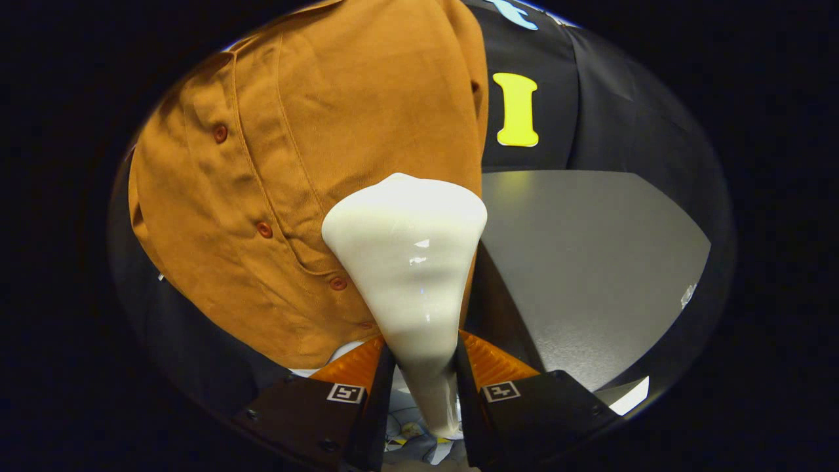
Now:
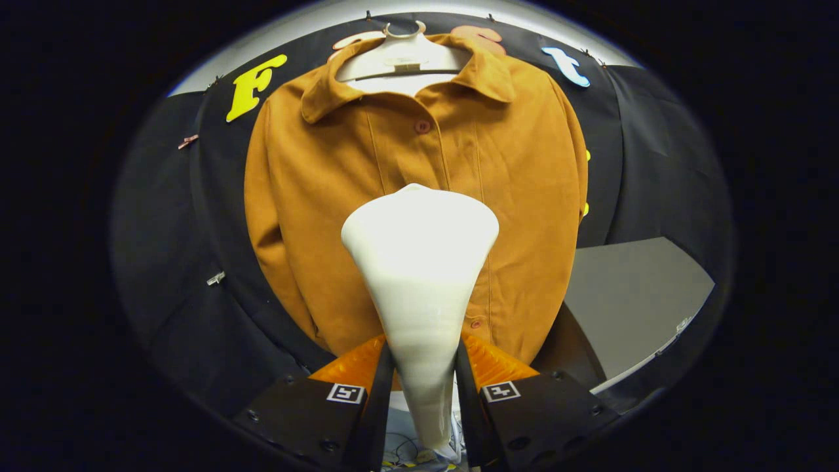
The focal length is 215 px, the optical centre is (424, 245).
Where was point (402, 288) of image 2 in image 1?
moved
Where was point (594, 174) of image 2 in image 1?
[541, 104]
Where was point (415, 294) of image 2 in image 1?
moved
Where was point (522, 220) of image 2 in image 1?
[343, 112]
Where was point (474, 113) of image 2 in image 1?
out of view
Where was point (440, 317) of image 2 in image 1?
moved
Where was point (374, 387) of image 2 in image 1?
on the gripper
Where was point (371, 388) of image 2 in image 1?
on the gripper
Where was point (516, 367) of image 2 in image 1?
on the gripper
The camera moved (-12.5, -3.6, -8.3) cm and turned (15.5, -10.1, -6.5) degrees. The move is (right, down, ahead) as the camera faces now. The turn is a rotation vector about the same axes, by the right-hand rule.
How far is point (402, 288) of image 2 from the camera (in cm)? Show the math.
Match in image 1: it moved, so can't triangulate
Depth by eye ≈ 11.3 cm
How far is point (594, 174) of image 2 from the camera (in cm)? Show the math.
Match in image 1: (541, 104)
Lens distortion: too large to triangulate
Depth by eye ≈ 60.9 cm
